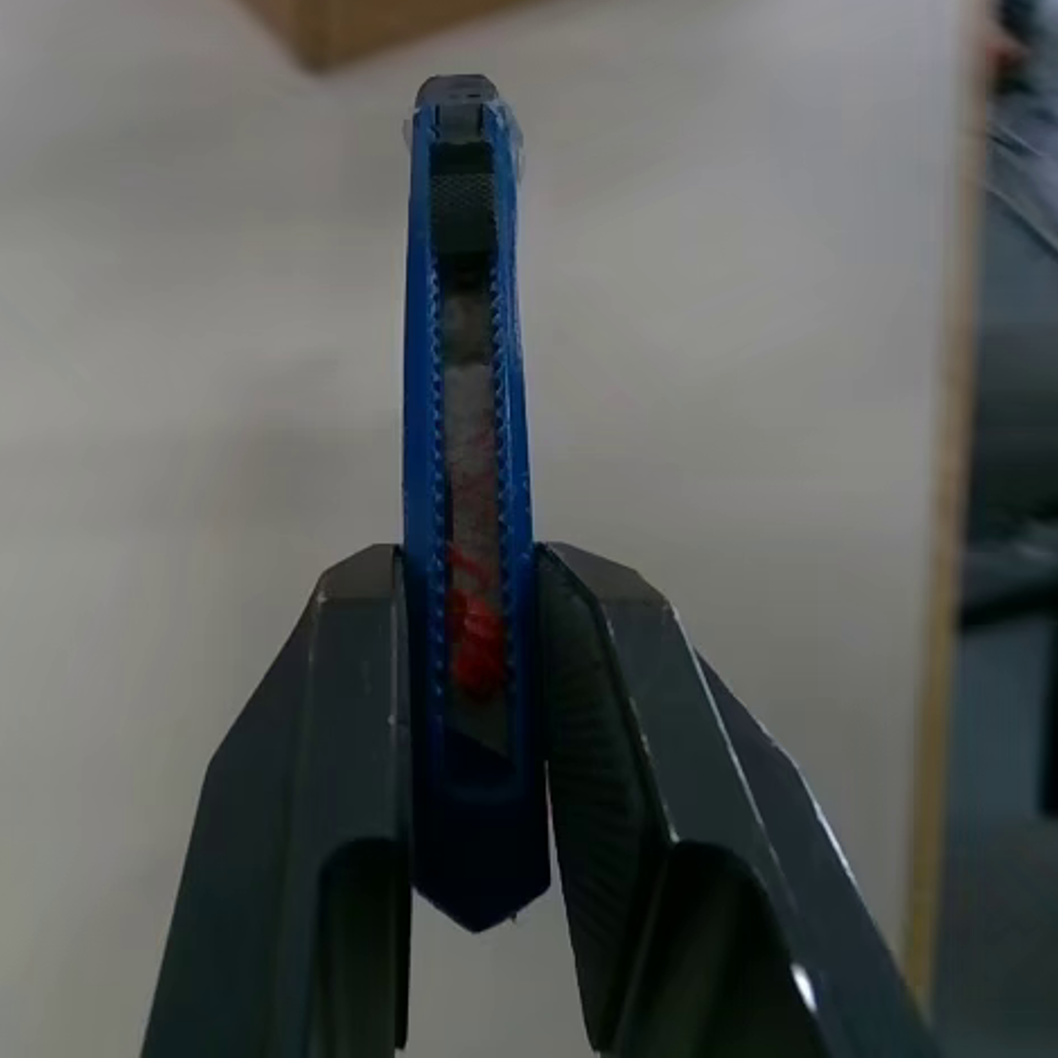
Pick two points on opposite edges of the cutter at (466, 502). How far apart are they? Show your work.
Physical span ≈ 1.3 cm
Edge pixels: (402, 505), (530, 500)
Apparent span = √((530 − 402)² + (505 − 500)²) = 128 px
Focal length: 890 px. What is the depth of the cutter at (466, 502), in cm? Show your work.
Distance from the camera = focal length × physical span ÷ apparent span = 890 × 1.3 ÷ 128 = 9.0 cm
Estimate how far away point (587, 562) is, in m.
0.087
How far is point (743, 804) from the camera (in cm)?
6.1
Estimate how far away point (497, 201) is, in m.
0.114
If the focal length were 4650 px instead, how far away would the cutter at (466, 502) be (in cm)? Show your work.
Distance from the camera = focal length × physical span ÷ apparent span = 4650 × 1.3 ÷ 128 = 47.2 cm
